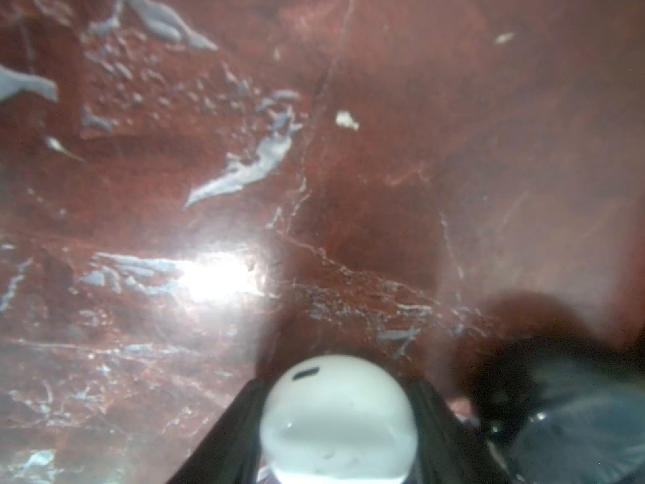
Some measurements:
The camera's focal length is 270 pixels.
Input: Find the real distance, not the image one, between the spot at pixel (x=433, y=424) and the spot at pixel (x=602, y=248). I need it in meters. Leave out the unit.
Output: 0.066
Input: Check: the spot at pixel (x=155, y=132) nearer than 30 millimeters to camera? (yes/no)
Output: No
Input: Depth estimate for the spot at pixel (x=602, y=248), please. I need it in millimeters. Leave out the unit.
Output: 72
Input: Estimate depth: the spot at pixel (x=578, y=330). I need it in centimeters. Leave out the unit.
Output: 8.2
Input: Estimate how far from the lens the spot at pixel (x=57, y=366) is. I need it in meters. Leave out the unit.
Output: 0.103
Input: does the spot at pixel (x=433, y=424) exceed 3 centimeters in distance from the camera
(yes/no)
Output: Yes
